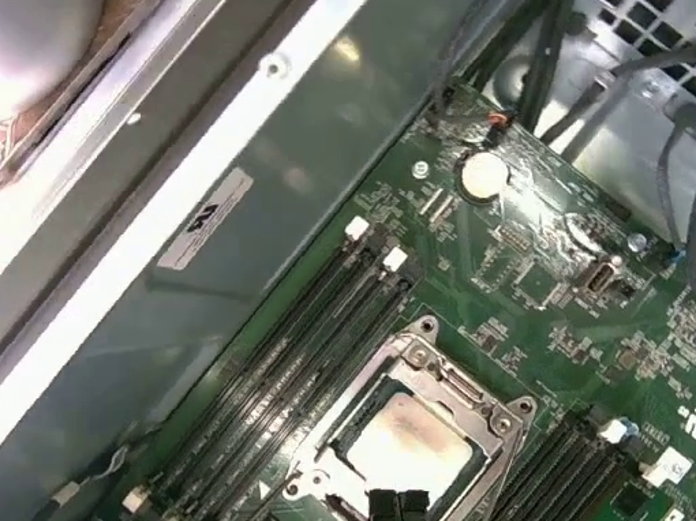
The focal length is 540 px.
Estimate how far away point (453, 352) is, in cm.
23.9
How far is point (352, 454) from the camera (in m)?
0.230
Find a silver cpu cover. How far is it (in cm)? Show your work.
Position in the image: (414, 423)
Edge pixels: (341, 393), (478, 503)
Size in pixels = √((478 - 341)² + (503 - 393)²) = 176 px
Physical size ≈ 7.6 cm
Distance = focal length × physical size / size in pixels = 540 × 7.6 / 176 = 23.3 cm
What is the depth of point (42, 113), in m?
0.261
